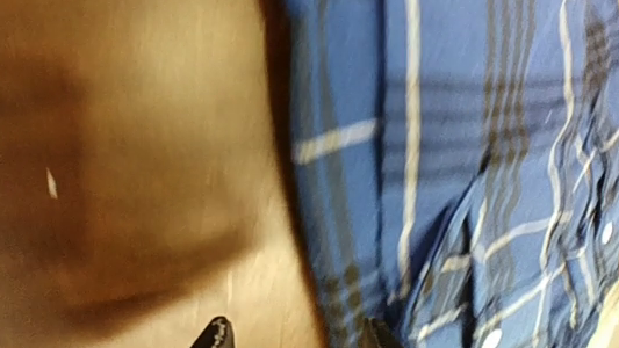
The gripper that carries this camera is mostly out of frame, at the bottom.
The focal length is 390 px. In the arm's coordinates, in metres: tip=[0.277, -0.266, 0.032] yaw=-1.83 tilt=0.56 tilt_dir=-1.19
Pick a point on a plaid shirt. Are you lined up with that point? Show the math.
Plaid shirt: at (460, 102)
Spot straight below the gripper: (257, 290)
Offset right in the picture ≈ 0.072 m
Offset up in the picture ≈ 0.060 m
Picture right, in the arm's axes = (cos(yaw), sin(yaw)) = (cos(-1.83), sin(-1.83)) = (-0.256, -0.967)
Picture up, in the arm's axes = (-sin(yaw), cos(yaw)) = (0.967, -0.256)
Move = offset right × picture right + offset up × picture up = 0.072 × (-0.256, -0.967) + 0.060 × (0.967, -0.256) = (0.040, -0.085) m
New position = tip + move = (0.277, -0.266) + (0.040, -0.085) = (0.317, -0.351) m
Length of the move = √(0.040² + (-0.085)²) = 0.094 m
Lined up (within 0.02 m)? 0.094 ≥ 0.02, so no
